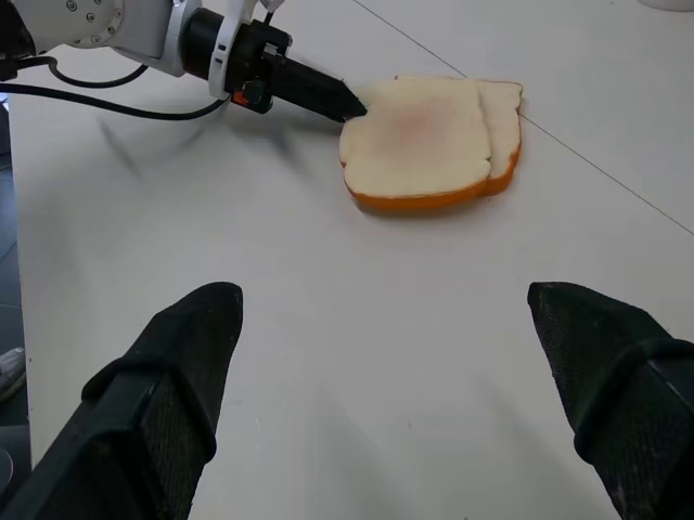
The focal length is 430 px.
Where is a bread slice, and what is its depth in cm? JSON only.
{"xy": [418, 152], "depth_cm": 31.4}
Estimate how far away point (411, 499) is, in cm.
19.1
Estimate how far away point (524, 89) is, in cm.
38.8
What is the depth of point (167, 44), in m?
0.310
